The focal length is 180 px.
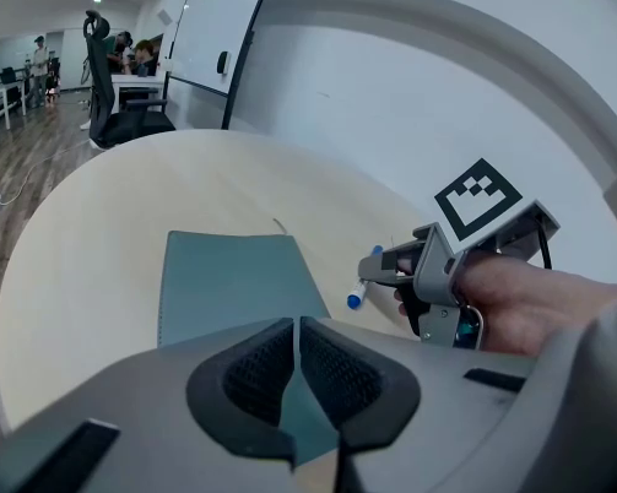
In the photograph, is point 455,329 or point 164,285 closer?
point 455,329

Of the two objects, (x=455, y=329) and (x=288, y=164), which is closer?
(x=455, y=329)

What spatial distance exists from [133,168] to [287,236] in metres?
0.305

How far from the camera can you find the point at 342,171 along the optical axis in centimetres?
68.4

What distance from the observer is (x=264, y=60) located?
85.0 cm

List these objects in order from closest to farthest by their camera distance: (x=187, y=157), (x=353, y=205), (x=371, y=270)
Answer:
(x=371, y=270) → (x=187, y=157) → (x=353, y=205)

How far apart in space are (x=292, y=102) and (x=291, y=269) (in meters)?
1.083

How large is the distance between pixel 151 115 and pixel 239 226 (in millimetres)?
1644

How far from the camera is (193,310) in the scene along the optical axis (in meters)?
0.136

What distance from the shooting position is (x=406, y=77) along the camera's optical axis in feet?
1.806

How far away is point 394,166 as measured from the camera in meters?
0.740

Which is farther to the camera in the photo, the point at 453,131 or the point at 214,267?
the point at 453,131

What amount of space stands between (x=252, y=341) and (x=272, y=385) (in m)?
0.033

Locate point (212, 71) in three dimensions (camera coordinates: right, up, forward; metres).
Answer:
(-0.522, 0.965, 0.692)

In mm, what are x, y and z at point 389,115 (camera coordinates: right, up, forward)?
(361, 557, 662)

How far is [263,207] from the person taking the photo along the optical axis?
0.970ft

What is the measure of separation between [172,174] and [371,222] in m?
0.422

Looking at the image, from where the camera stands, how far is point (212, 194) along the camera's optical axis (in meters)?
0.268

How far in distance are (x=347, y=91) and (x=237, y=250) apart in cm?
93.7

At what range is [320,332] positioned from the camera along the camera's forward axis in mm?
92

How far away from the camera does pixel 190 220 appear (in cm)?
21.4

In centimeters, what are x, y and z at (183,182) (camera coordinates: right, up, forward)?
(-21.0, 10.5, 26.1)

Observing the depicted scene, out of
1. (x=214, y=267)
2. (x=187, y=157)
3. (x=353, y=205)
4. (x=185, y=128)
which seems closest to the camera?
(x=214, y=267)
